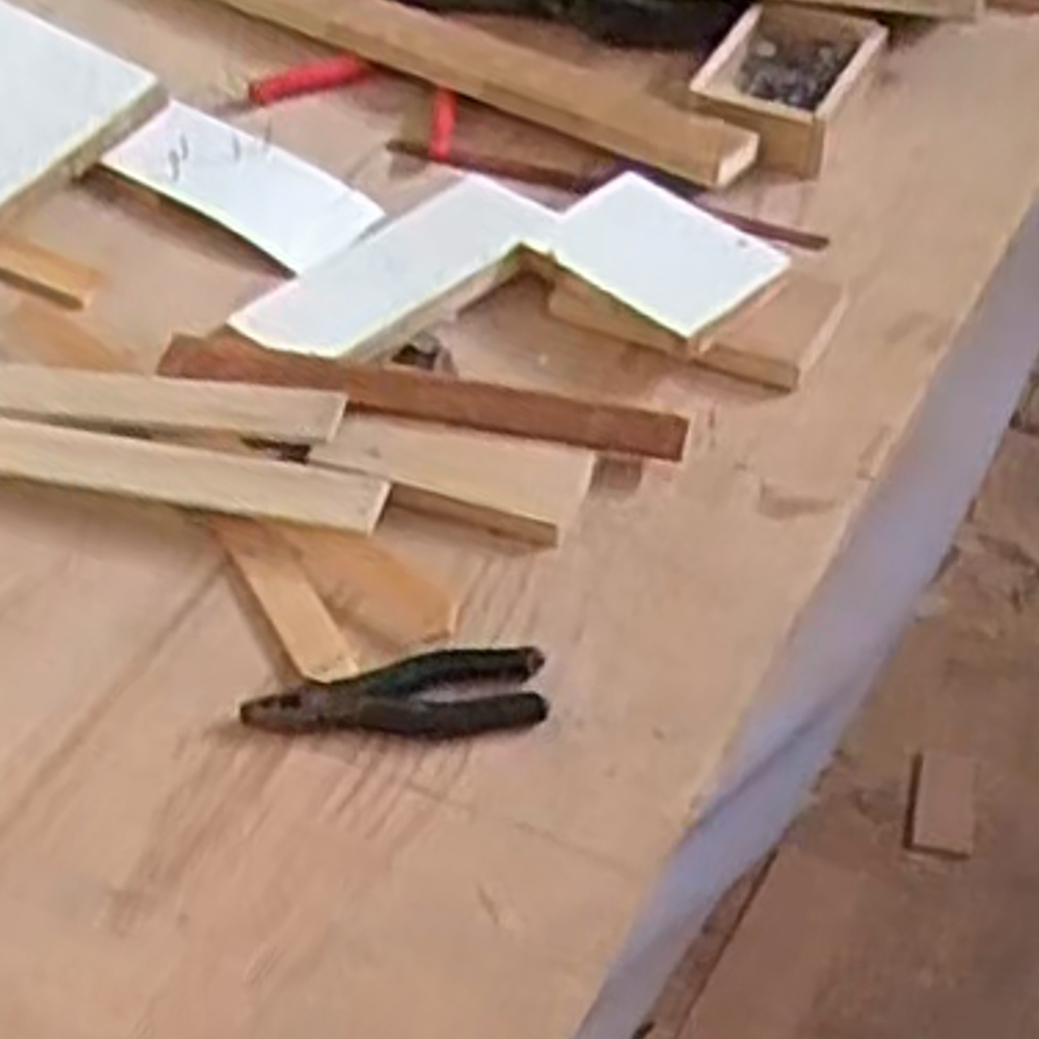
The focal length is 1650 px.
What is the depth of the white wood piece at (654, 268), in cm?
96.9
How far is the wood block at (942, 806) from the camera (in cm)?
165.6
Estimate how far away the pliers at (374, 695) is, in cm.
80.3
